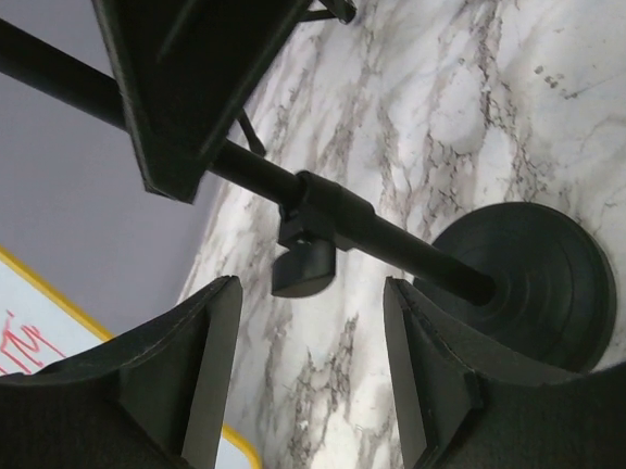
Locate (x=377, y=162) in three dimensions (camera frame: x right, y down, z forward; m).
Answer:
(0.056, -0.062, 0.365)

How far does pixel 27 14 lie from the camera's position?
49.7 cm

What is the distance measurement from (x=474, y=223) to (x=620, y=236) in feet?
0.240

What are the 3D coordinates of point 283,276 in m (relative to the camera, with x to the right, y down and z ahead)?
(-0.010, 0.014, 0.143)

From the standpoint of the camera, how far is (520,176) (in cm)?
25.2

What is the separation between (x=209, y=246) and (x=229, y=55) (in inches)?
19.05

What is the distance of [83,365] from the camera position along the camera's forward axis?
2.95 inches

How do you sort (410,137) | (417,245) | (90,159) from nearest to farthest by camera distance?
(417,245) → (410,137) → (90,159)

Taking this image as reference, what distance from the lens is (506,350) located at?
3.28 inches

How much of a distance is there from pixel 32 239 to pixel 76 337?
0.897ft

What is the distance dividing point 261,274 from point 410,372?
1.158 ft

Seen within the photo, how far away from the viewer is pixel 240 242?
0.512 m

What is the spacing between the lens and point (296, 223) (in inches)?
5.70

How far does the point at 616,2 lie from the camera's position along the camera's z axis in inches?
9.57

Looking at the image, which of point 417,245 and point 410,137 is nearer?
point 417,245

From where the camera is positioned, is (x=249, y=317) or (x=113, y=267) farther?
(x=113, y=267)

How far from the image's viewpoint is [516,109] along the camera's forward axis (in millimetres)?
272

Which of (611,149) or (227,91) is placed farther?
(611,149)

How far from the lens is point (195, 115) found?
0.387ft

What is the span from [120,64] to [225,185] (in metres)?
0.517

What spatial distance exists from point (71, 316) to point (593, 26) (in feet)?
1.262

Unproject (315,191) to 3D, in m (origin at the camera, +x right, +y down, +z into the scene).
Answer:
(0.001, -0.015, 0.148)

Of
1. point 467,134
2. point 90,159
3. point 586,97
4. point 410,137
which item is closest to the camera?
point 586,97
